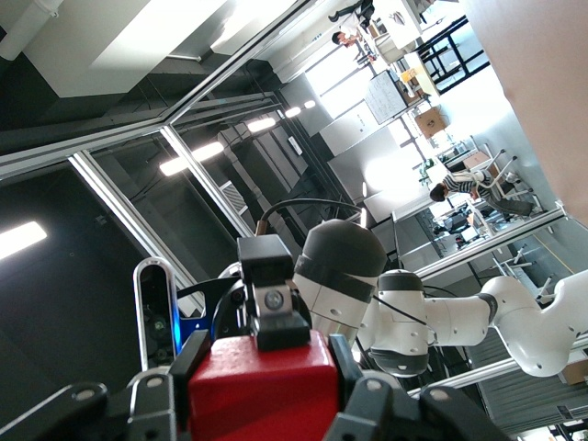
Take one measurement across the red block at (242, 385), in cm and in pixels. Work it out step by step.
Real size ~ 5.0 cm
Opposite edges: (188, 385), (337, 385)
Apparent size = 337 - 188 = 149 px
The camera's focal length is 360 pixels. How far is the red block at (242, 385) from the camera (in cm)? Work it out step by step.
Distance from the camera = focal length * real size / apparent size = 360 * 5.0 / 149 = 12.1 cm
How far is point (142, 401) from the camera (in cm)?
10.5
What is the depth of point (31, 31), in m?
2.158
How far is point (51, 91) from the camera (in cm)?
233.3
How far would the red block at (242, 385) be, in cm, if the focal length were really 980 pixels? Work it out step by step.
Distance from the camera = focal length * real size / apparent size = 980 * 5.0 / 149 = 32.9 cm
